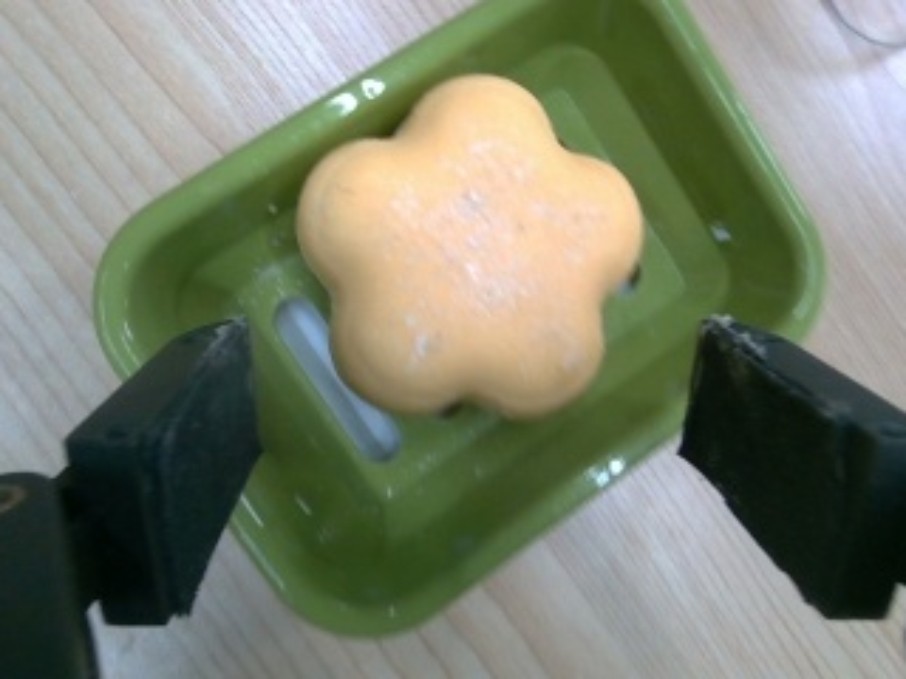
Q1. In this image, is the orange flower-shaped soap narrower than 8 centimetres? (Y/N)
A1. Y

